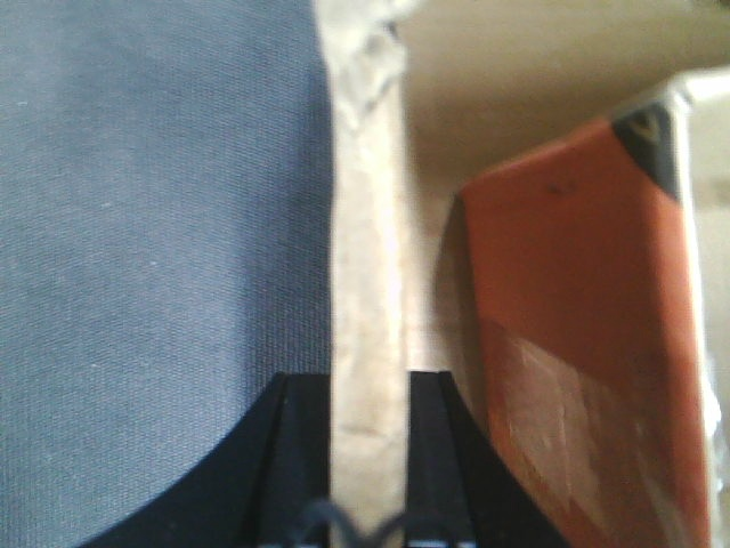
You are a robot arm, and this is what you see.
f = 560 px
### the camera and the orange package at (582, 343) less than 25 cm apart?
Yes

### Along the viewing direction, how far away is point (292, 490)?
Roughly 8.0 cm from the viewpoint.

